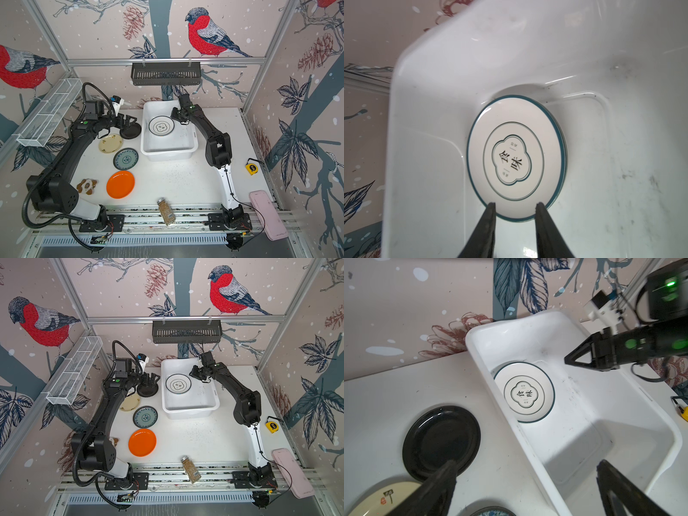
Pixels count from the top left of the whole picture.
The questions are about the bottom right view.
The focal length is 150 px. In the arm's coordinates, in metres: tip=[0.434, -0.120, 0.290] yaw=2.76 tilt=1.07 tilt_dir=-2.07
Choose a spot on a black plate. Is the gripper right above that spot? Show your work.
Black plate: pixel (441, 444)
Going straight down, the gripper lands at: (498, 482)
Error right in the image ~ -0.132 m
Error up in the image ~ 0.070 m
Image right, in the arm's axes = (cos(yaw), sin(yaw)) = (cos(2.76), sin(2.76)) = (-0.928, 0.372)
Image up, in the arm's axes = (-sin(yaw), cos(yaw)) = (-0.372, -0.928)
Move = error right * image right + error up * image up = -0.132 * (-0.928, 0.372) + 0.070 * (-0.372, -0.928) = (0.096, -0.114) m
New position = tip + move = (0.434, -0.120) + (0.096, -0.114) = (0.530, -0.234) m
Distance to move = sqrt(0.096**2 + (-0.114)**2) = 0.149 m
Lined up (within 0.02 m)? 0.149 >= 0.02, so no
